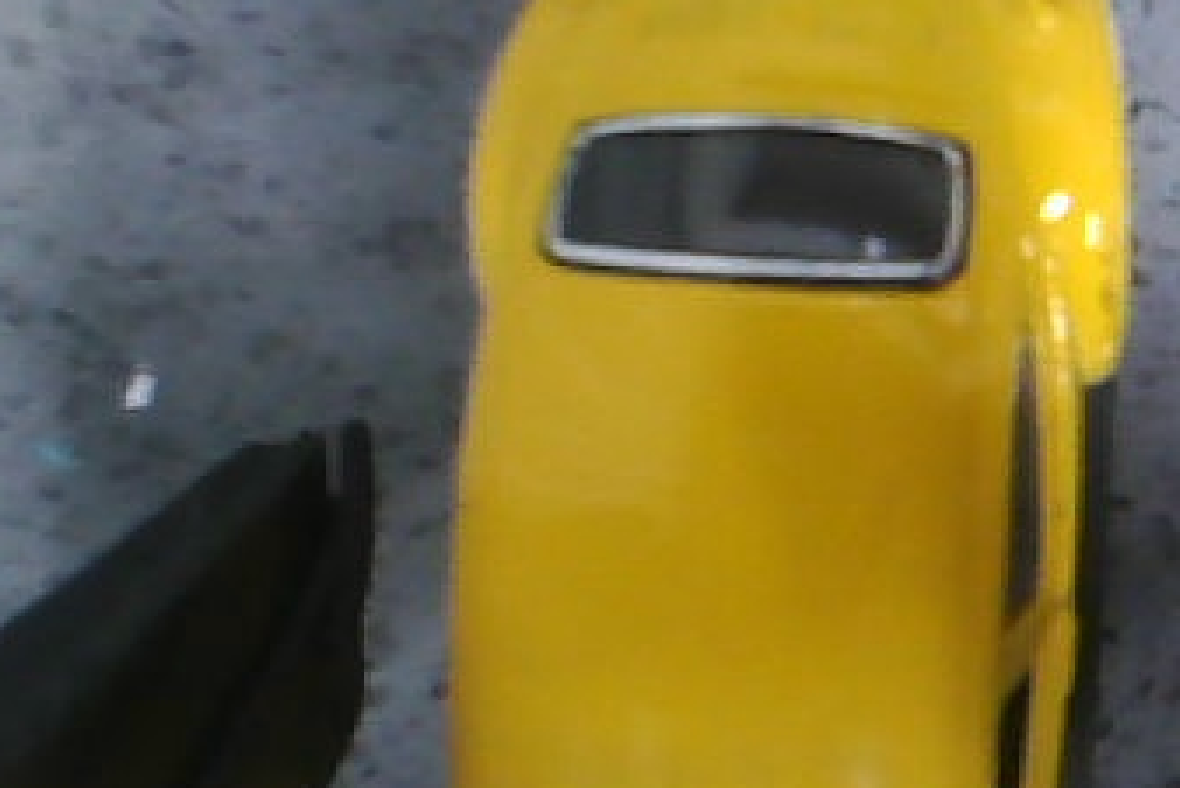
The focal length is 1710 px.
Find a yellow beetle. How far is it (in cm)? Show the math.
Position in the image: (796, 190)
Edges: (465, 460), (1084, 488)
Size in the image = √((1084 - 465)² + (488 - 460)²) = 620 px
Real size ≈ 4.0 cm
Distance from the camera = focal length · real size / size in the image = 1710 · 4.0 / 620 = 11.0 cm
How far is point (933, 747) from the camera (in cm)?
10.1
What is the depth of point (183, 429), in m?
0.152
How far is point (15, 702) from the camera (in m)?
0.077
